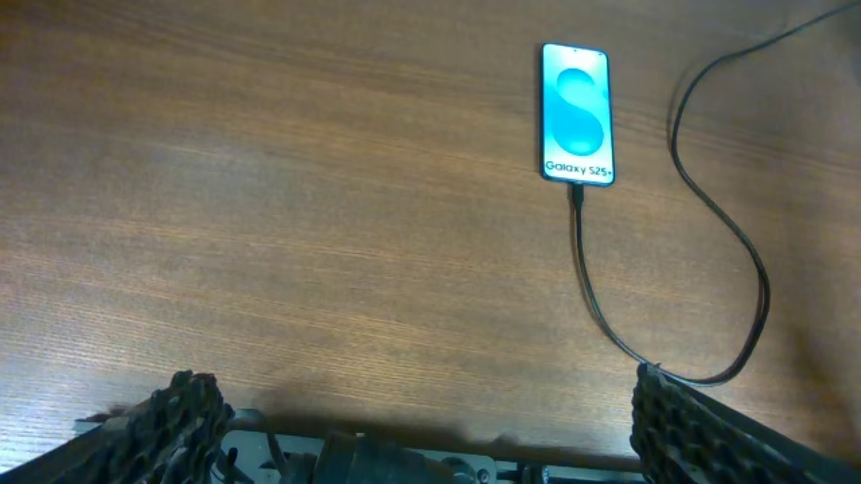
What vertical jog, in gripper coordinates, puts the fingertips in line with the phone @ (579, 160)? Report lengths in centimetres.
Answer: Down 4.5 centimeters
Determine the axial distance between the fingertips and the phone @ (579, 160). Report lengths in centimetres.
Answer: 35.3 centimeters
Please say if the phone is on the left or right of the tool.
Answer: Right
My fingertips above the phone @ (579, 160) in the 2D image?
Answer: No
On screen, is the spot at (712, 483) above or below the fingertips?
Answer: Below
